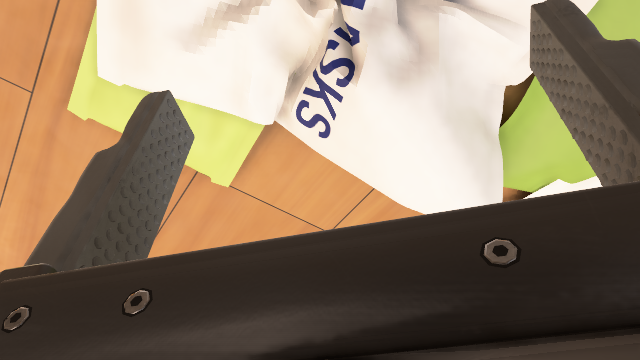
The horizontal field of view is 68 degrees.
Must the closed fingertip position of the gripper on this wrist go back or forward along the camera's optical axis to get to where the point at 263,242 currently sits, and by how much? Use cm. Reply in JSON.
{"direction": "back", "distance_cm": 7.8}

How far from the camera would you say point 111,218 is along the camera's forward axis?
0.113m

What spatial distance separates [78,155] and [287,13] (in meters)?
0.234

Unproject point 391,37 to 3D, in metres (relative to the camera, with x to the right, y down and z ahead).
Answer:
(0.042, -0.084, 0.278)

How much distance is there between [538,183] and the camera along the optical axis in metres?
0.406

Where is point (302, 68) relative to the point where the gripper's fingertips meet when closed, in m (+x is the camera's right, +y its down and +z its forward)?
(-0.020, -0.046, 0.184)

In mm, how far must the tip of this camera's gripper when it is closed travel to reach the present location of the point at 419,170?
178

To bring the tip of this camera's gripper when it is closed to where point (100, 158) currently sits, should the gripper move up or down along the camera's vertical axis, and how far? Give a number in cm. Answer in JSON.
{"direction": "down", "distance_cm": 2.6}

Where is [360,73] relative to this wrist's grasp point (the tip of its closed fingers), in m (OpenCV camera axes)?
(0.016, -0.030, 0.126)

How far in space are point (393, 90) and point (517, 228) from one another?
229mm

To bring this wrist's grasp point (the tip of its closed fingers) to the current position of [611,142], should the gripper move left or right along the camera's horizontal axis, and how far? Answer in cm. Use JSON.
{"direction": "right", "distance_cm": 5.1}

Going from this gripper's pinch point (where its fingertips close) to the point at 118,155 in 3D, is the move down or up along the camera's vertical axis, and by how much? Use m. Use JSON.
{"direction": "down", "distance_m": 0.025}

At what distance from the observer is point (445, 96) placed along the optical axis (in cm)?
30.2

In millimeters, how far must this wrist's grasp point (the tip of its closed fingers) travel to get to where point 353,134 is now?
161

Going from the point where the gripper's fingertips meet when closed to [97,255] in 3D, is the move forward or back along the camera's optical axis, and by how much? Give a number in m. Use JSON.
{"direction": "back", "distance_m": 0.042}

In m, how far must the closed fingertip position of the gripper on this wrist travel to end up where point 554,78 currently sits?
0.060

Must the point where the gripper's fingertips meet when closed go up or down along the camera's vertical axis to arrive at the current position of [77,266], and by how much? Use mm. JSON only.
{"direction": "down", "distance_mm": 50}

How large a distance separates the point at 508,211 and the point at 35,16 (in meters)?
0.367

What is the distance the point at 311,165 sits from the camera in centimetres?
41.1

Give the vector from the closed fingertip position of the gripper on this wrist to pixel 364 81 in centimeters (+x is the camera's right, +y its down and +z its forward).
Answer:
(1.8, -2.5, 12.6)
